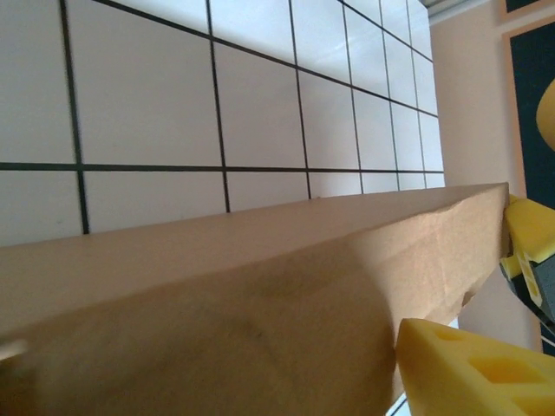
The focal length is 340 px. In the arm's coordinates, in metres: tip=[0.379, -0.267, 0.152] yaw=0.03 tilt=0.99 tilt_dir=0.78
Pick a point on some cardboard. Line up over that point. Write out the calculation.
Cardboard: at (261, 295)
Going straight down, the gripper lands at: (281, 334)
Error right in the image ≈ -0.025 m
Error up in the image ≈ 0.013 m
Image right, in the arm's axes = (cos(yaw), sin(yaw)) = (cos(0.03), sin(0.03)) = (1.000, 0.030)
Image up, in the arm's axes = (-sin(yaw), cos(yaw)) = (-0.030, 1.000)
Move = error right × image right + error up × image up = -0.025 × (1.000, 0.030) + 0.013 × (-0.030, 1.000) = (-0.025, 0.012) m
New position = tip + move = (0.379, -0.267) + (-0.025, 0.012) = (0.354, -0.255) m
Distance to move = √((-0.025)² + 0.012²) = 0.028 m
Lined up to begin with (within 0.02 m)? 0.028 ≥ 0.02, so no
